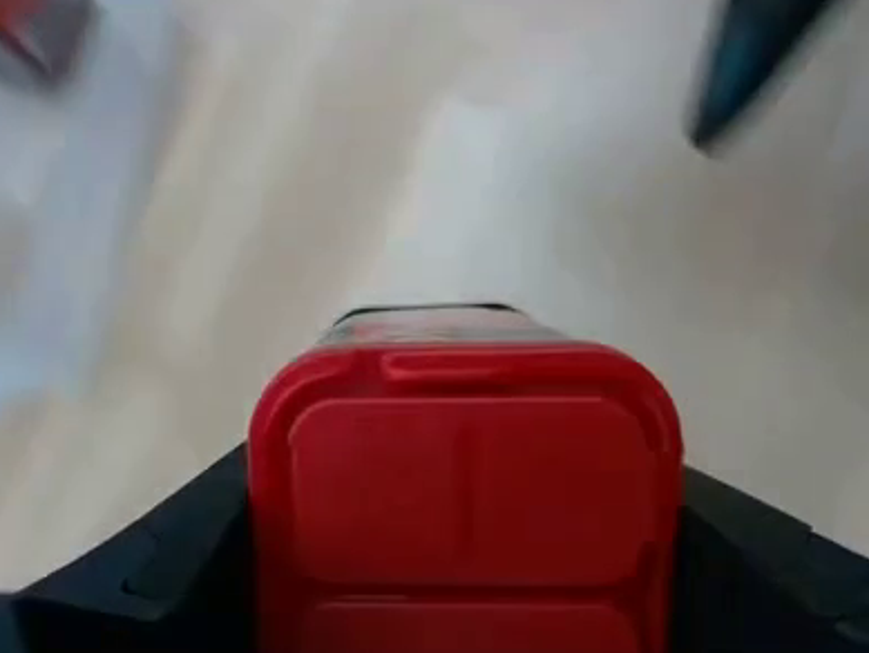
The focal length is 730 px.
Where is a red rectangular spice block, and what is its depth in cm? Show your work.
Position in the image: (463, 517)
Endpoints: (253, 522), (675, 522)
Apparent span = 675 - 253 = 422 px
True span ~ 4.5 cm
Distance = focal length * true span / apparent span = 730 * 4.5 / 422 = 7.8 cm
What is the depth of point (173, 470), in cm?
27.5
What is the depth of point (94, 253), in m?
0.285
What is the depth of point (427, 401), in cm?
7.4
